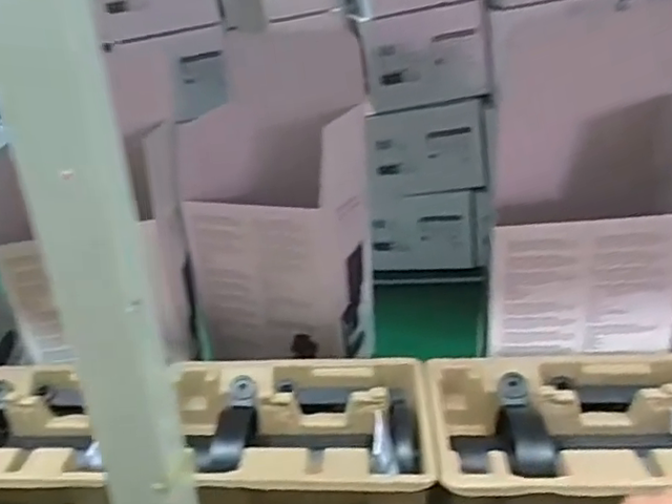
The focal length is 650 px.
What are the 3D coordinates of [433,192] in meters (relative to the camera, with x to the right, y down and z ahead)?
(0.127, -0.078, 0.860)

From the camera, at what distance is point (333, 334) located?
65.8 centimetres

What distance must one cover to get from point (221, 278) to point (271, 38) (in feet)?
1.071

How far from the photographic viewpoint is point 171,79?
2.747ft

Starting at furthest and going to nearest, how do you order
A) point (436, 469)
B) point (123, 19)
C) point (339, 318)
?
point (123, 19), point (339, 318), point (436, 469)

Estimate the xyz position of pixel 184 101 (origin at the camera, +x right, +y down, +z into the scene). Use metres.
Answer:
(-0.202, -0.200, 0.848)

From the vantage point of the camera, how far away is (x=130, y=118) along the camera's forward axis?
82.9 cm

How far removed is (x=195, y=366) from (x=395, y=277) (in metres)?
0.444

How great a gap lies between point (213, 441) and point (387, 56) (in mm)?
524

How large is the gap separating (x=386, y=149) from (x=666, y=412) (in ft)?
1.490

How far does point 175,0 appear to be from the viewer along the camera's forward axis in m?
0.809

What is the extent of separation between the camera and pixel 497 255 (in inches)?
21.30

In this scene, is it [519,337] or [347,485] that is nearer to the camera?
[347,485]

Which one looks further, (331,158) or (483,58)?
(483,58)

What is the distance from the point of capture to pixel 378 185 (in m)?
0.867

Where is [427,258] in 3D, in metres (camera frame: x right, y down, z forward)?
(0.127, 0.010, 0.909)

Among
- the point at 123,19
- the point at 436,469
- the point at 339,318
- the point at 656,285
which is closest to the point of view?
the point at 436,469

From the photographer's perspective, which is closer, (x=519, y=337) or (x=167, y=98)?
(x=519, y=337)

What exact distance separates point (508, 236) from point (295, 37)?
0.431 metres

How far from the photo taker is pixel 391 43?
31.69 inches

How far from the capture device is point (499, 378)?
22.00 inches

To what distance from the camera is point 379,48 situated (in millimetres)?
807

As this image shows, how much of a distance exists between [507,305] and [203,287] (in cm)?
30.9
